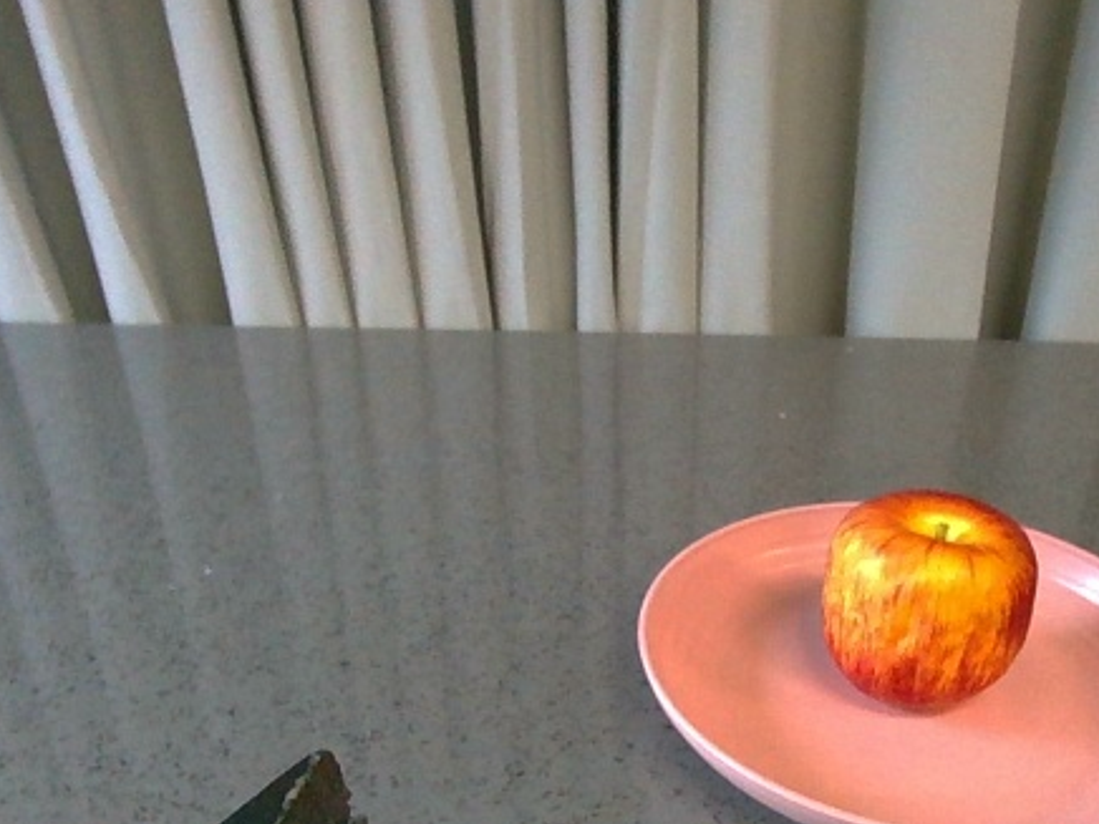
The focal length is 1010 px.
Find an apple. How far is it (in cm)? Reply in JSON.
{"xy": [928, 588], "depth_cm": 30.8}
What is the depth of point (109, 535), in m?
0.453
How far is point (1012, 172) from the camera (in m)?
0.678
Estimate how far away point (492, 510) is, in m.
0.479
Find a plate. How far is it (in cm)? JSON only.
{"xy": [1080, 747], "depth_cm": 32.8}
